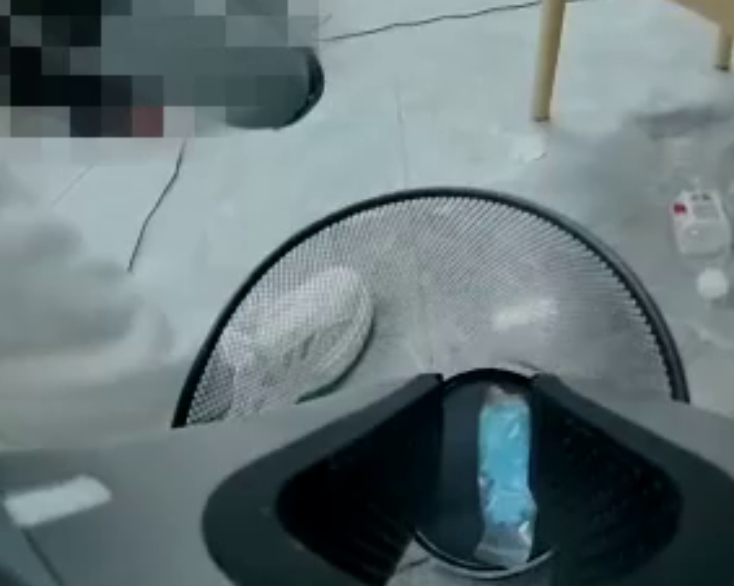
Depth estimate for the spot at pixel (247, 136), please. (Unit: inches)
Maybe 35.5 inches.

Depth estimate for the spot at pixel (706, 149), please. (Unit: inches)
Maybe 15.9 inches.

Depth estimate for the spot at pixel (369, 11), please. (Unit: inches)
Maybe 44.7 inches.

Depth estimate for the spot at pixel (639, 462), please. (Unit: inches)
Maybe 2.4 inches.

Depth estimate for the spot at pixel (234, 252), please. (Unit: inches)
Maybe 27.4 inches.

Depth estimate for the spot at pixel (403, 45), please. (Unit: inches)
Maybe 35.2 inches.

